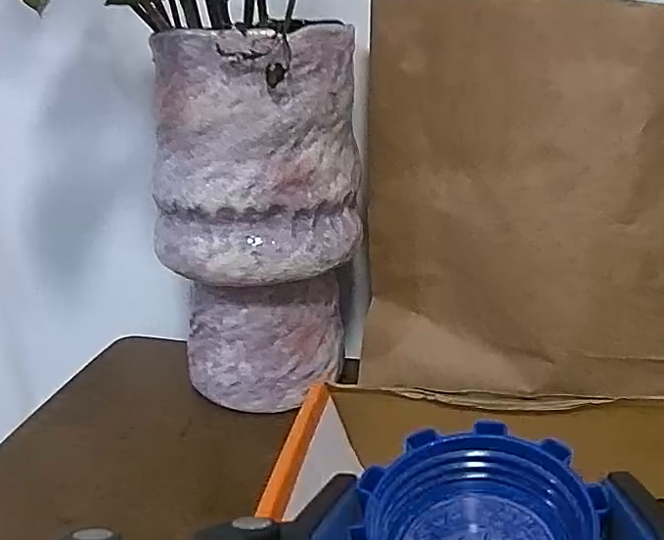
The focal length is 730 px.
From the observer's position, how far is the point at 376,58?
0.450 m

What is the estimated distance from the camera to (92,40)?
1.808ft

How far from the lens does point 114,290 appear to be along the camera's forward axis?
0.619 m

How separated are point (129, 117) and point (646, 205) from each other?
15.41 inches

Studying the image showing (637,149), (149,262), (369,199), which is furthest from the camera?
(149,262)

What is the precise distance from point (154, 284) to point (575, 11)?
39.2cm

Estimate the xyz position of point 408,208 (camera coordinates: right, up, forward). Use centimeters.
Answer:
(4.8, 3.9, 45.8)

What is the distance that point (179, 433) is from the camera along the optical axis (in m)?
0.454

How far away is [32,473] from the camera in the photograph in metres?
0.411

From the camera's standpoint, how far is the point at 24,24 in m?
0.565

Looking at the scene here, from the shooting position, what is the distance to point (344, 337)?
1.719ft

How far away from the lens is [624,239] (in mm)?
404

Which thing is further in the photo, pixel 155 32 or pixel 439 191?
pixel 439 191

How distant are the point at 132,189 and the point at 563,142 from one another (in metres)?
0.345

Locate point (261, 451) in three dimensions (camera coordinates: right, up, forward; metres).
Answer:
(-0.045, -0.108, 0.433)

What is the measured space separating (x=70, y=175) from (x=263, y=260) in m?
0.267

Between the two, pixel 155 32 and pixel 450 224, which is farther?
pixel 450 224

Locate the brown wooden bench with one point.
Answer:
[99, 430]
